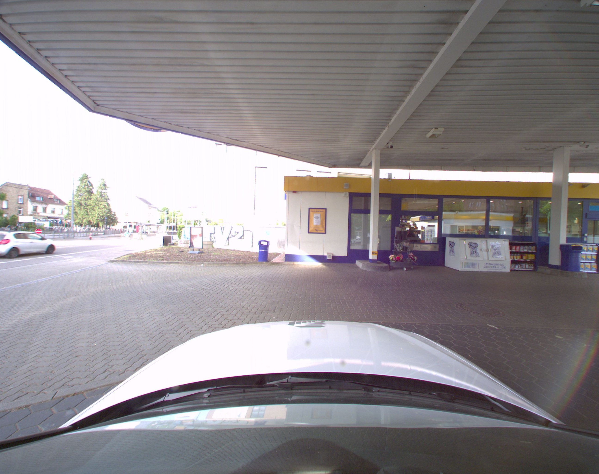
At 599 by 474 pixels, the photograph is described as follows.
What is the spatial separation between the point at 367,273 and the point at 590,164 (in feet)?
39.0

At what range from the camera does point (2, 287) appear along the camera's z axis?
6428 millimetres

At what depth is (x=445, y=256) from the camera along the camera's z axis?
29.8 ft

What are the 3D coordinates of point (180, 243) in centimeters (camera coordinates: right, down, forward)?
(-1048, 65, 1912)

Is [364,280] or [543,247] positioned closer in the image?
[364,280]

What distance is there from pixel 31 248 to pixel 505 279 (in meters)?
23.0

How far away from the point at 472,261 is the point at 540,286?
2055mm

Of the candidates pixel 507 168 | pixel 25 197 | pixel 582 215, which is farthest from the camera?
pixel 25 197

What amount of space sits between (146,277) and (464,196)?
12310 mm

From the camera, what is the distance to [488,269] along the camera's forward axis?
824 centimetres

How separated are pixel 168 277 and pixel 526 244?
533 inches

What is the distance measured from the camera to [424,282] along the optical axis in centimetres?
651

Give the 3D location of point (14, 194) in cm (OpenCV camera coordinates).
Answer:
(-7578, -1047, 5868)

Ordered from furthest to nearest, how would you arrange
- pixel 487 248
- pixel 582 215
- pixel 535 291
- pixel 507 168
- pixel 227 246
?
pixel 227 246 > pixel 507 168 > pixel 582 215 > pixel 487 248 > pixel 535 291

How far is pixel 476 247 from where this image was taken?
827 cm

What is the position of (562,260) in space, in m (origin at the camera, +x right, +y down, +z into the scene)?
(9.20, 0.88, 7.96)

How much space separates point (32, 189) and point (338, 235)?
101 metres

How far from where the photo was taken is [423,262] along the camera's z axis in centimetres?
925

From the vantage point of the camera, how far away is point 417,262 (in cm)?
925

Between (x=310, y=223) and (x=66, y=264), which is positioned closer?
(x=310, y=223)

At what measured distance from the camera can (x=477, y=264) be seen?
8.26 metres

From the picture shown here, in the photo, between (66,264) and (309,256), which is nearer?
(309,256)

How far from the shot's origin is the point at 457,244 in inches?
332
